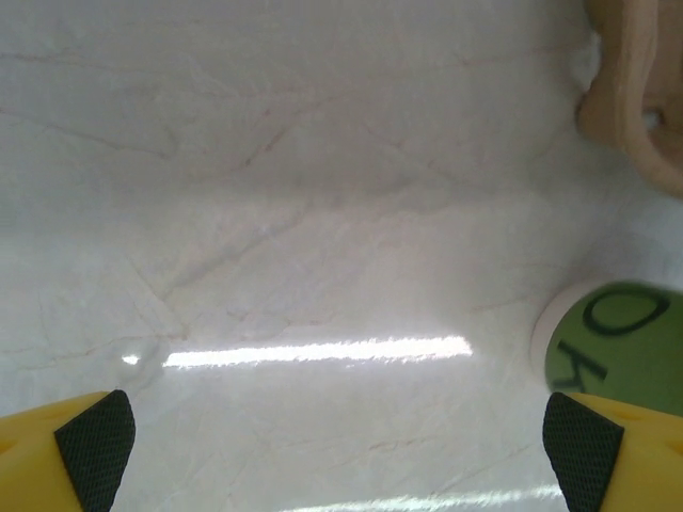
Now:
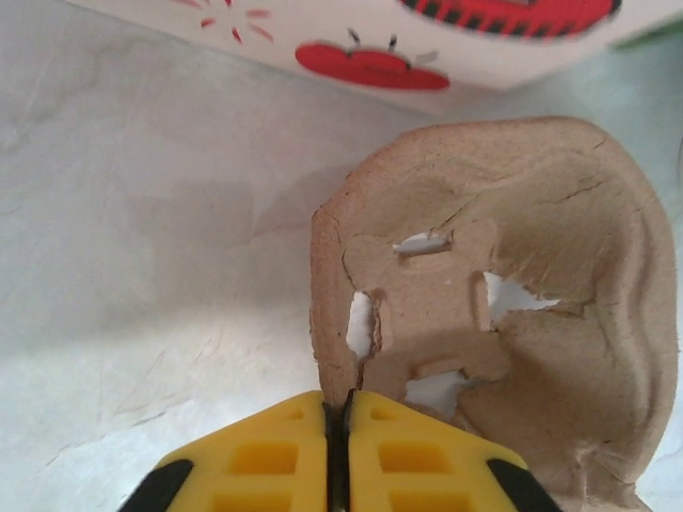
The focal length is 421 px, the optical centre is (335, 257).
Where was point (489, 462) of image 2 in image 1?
on the gripper
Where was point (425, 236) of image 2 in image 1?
out of view
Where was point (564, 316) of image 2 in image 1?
out of view
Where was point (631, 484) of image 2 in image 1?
out of view
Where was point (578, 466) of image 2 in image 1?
out of view
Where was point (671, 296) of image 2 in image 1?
out of view
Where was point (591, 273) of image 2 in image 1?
out of view
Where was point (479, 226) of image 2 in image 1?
out of view
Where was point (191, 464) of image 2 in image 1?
on the gripper
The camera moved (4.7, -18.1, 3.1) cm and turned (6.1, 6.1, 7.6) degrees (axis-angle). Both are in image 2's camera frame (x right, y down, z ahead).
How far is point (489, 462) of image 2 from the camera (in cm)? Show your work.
Same point in image 1: it moves with the camera, so can't triangulate
Depth by eye ≈ 6.2 cm
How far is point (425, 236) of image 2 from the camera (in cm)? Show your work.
Same point in image 1: out of view, so can't triangulate
Depth by eye ≈ 13.5 cm
